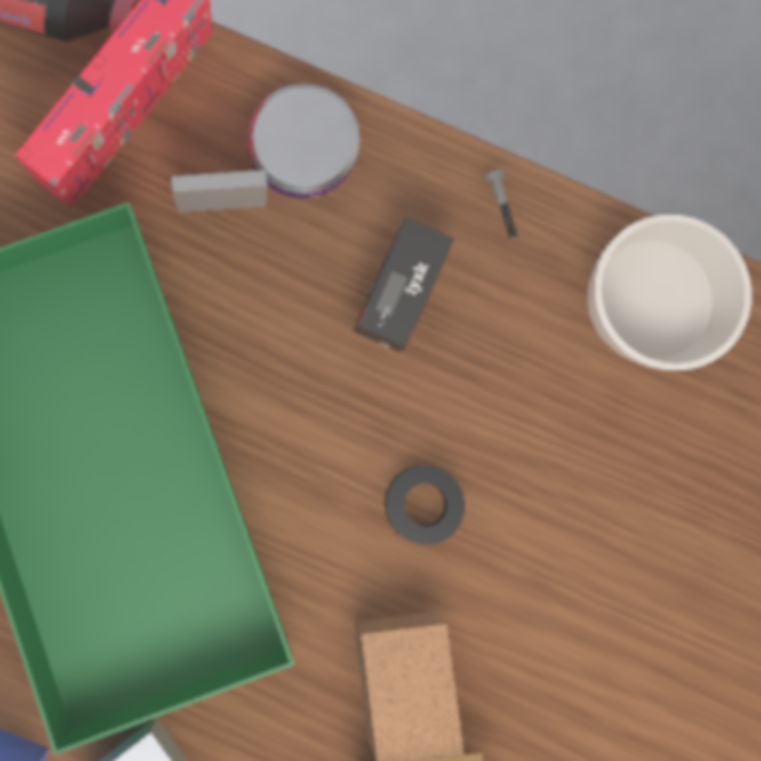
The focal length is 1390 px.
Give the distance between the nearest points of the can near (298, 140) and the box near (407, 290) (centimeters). Approximately 6 centimetres
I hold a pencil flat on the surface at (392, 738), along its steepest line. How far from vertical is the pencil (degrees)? Approximately 90 deg
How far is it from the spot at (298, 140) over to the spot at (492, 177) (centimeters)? Approximately 15 centimetres
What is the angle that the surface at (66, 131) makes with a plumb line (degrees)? Approximately 90 deg
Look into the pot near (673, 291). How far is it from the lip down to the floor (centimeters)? Approximately 5 centimetres
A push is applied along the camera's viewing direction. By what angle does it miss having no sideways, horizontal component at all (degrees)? Approximately 6 deg
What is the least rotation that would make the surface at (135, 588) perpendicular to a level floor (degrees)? Approximately 90 deg
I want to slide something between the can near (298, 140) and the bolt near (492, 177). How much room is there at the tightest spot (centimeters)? Approximately 10 centimetres
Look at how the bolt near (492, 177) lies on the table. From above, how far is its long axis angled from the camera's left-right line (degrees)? Approximately 74 deg
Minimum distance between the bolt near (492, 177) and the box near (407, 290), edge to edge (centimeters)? Approximately 5 centimetres
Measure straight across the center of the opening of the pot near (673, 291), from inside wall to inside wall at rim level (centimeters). Approximately 11 centimetres
